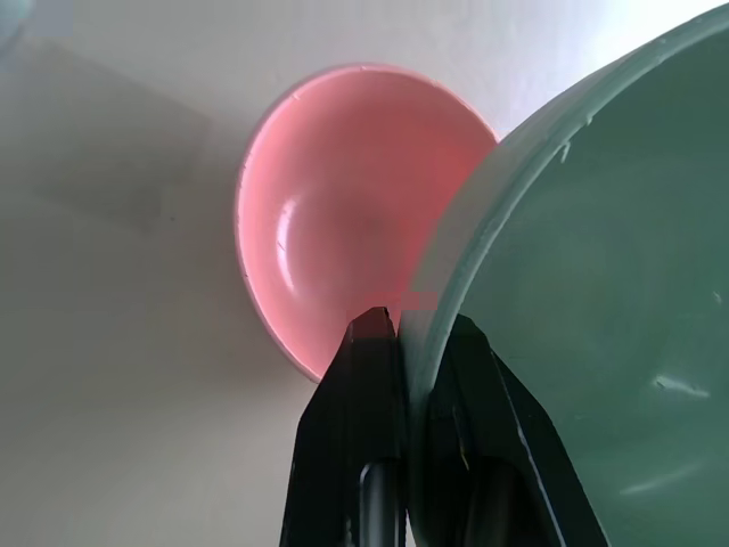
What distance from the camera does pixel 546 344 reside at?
13.0cm

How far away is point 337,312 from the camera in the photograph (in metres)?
0.193

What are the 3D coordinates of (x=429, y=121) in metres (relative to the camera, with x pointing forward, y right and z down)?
(0.177, 0.028, -0.060)

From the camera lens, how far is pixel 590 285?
128mm

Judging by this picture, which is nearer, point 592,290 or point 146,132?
point 592,290

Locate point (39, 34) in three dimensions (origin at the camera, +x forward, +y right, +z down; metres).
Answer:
(0.167, -0.119, -0.090)

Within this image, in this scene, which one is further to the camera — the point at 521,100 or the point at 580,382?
the point at 521,100

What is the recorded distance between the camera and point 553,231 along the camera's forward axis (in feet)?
0.394

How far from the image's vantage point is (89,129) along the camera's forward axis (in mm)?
171

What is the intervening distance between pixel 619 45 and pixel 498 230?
0.336 metres

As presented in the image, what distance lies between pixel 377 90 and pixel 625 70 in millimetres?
112

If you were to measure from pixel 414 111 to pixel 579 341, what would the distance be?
102 millimetres

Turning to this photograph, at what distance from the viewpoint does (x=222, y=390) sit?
180 millimetres

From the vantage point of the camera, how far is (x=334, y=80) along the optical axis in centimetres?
15.4

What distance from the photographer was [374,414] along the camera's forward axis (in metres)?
0.061

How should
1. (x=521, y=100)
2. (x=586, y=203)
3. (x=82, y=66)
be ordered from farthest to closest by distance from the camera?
(x=521, y=100)
(x=82, y=66)
(x=586, y=203)

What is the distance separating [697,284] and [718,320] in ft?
0.050

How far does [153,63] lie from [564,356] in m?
0.190

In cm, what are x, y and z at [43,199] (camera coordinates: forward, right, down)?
(16.3, -11.5, -2.7)

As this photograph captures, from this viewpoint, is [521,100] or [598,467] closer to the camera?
[598,467]

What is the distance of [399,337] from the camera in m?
0.079

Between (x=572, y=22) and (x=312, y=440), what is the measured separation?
0.333 metres

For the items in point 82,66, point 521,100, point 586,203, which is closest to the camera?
point 586,203
